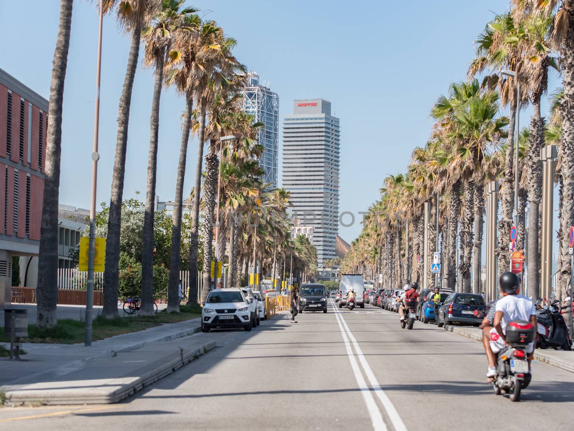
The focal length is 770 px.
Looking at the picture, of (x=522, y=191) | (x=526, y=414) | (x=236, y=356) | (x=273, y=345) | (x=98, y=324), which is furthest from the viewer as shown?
(x=522, y=191)

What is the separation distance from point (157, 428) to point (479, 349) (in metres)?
14.2

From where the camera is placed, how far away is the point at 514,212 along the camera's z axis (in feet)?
110

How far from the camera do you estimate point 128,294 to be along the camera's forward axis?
163 ft

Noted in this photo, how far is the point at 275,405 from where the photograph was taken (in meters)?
10.4

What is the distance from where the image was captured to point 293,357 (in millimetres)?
17839

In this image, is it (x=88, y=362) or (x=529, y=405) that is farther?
(x=88, y=362)

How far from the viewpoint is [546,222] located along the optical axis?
2774 centimetres

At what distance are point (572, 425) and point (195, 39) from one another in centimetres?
2863

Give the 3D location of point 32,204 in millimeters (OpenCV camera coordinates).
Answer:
(-15809, -689, 47919)

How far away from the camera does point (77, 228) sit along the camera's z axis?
6799 centimetres

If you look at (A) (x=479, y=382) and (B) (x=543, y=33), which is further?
(B) (x=543, y=33)

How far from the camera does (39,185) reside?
48793mm

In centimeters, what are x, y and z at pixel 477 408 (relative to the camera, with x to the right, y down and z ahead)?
(255, 257, 1016)

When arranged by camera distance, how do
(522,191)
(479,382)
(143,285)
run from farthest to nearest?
1. (522,191)
2. (143,285)
3. (479,382)

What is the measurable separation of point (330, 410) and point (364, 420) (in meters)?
0.82

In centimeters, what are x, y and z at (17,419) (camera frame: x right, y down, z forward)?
(-327, 247, 935)

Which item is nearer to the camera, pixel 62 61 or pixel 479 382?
pixel 479 382

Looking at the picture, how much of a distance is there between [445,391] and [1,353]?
368 inches

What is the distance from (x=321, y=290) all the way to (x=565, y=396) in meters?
41.6

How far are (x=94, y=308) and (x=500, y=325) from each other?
38842 millimetres

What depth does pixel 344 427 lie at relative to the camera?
28.5 feet

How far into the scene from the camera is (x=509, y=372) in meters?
10.7
